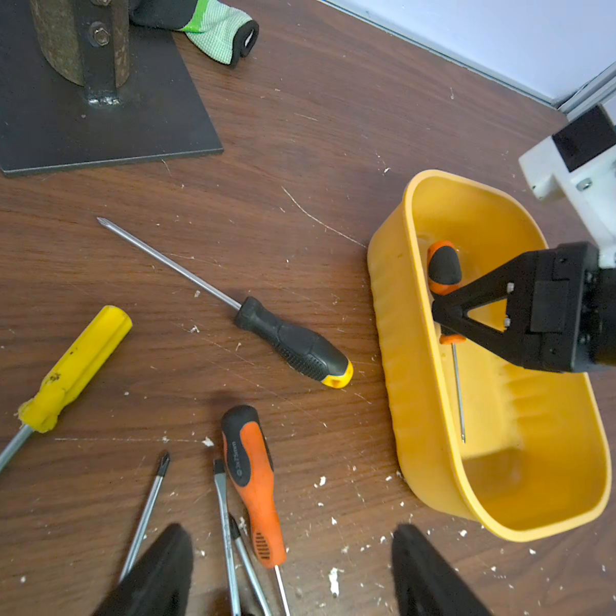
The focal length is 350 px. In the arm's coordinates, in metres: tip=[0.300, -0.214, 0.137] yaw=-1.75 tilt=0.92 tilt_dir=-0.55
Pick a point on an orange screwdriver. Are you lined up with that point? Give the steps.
Orange screwdriver: at (244, 441)
Where the gripper would land if it went straight down: (196, 500)
Offset right in the image ≈ 0.018 m
Offset up in the image ≈ 0.029 m
Image right, in the arm's axes = (cos(yaw), sin(yaw)) = (cos(-1.75), sin(-1.75)) = (-0.178, -0.984)
Image up, in the arm's axes = (-sin(yaw), cos(yaw)) = (0.984, -0.178)
Move = offset right * image right + offset up * image up = 0.018 * (-0.178, -0.984) + 0.029 * (0.984, -0.178) = (0.025, -0.023) m
Goal = tip + move = (0.300, -0.214) + (0.025, -0.023) = (0.325, -0.237) m
Distance to move = sqrt(0.025^2 + (-0.023)^2) = 0.034 m
Lined up (within 0.02 m)? 0.034 >= 0.02, so no
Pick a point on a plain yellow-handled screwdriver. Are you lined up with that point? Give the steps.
Plain yellow-handled screwdriver: at (110, 326)
Where the gripper would land if it went straight down: (196, 500)
Offset right in the image ≈ -0.059 m
Offset up in the image ≈ 0.084 m
Image right, in the arm's axes = (cos(yaw), sin(yaw)) = (cos(-1.75), sin(-1.75)) = (-0.178, -0.984)
Image up, in the arm's axes = (-sin(yaw), cos(yaw)) = (0.984, -0.178)
Move = offset right * image right + offset up * image up = -0.059 * (-0.178, -0.984) + 0.084 * (0.984, -0.178) = (0.093, 0.043) m
Goal = tip + move = (0.300, -0.214) + (0.093, 0.043) = (0.393, -0.171) m
Distance to move = sqrt(0.093^2 + 0.043^2) = 0.102 m
Lined up (within 0.02 m)? 0.102 >= 0.02, so no
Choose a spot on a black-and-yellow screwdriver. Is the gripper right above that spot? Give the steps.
Black-and-yellow screwdriver: at (312, 355)
Where the gripper would land if it went straight down: (196, 500)
Offset right in the image ≈ 0.063 m
Offset up in the image ≈ 0.080 m
Image right, in the arm's axes = (cos(yaw), sin(yaw)) = (cos(-1.75), sin(-1.75)) = (-0.178, -0.984)
Image up, in the arm's axes = (-sin(yaw), cos(yaw)) = (0.984, -0.178)
Move = offset right * image right + offset up * image up = 0.063 * (-0.178, -0.984) + 0.080 * (0.984, -0.178) = (0.068, -0.076) m
Goal = tip + move = (0.300, -0.214) + (0.068, -0.076) = (0.368, -0.290) m
Distance to move = sqrt(0.068^2 + (-0.076)^2) = 0.102 m
Lined up (within 0.02 m)? 0.102 >= 0.02, so no
